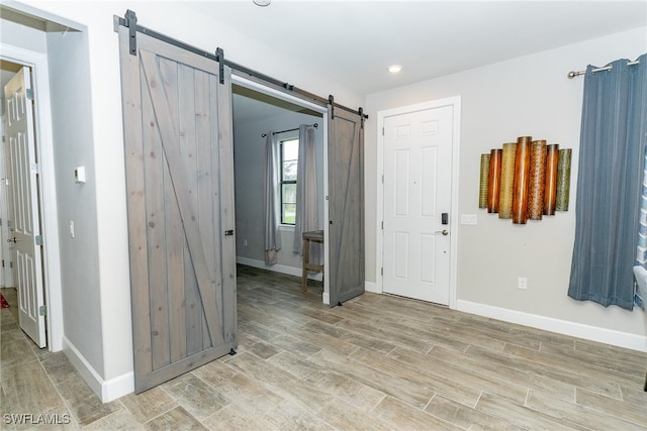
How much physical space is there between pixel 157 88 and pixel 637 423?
11.7 feet

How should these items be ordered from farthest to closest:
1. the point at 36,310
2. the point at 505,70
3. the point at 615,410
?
the point at 505,70 → the point at 36,310 → the point at 615,410

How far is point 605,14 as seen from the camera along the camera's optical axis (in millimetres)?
2404

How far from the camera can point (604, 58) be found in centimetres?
276

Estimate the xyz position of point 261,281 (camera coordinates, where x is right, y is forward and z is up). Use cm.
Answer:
(-99, 504, -105)

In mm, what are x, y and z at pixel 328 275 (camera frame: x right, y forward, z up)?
(56, 3852, -728)

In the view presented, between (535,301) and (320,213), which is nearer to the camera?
(535,301)

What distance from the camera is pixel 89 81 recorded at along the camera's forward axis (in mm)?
1887

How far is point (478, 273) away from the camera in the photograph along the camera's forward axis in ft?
11.5

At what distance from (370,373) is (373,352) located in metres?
0.33

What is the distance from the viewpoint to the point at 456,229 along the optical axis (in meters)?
3.61

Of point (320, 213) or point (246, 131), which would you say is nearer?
point (320, 213)

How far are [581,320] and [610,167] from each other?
1.41 meters

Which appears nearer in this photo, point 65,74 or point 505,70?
point 65,74

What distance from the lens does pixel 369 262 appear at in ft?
14.4

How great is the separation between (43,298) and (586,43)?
5235 millimetres

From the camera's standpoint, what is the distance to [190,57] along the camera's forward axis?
225 cm

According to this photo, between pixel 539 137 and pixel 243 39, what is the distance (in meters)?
2.91

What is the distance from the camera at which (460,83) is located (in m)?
3.52

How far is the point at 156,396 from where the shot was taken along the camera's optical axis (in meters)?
2.07

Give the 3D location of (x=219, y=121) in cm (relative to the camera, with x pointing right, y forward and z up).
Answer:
(-81, 245, 73)

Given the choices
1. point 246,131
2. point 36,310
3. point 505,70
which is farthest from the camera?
point 246,131

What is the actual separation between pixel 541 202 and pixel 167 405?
352 cm
